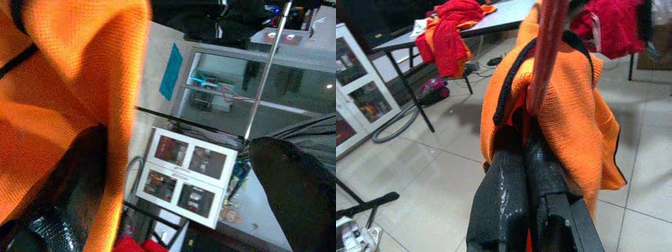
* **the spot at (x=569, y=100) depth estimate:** 0.087 m
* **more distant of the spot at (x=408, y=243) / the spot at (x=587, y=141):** the spot at (x=408, y=243)
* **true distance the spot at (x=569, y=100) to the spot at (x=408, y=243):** 1.091 m
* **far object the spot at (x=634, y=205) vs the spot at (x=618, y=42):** the spot at (x=634, y=205)
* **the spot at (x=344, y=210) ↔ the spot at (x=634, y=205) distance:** 1.396 m
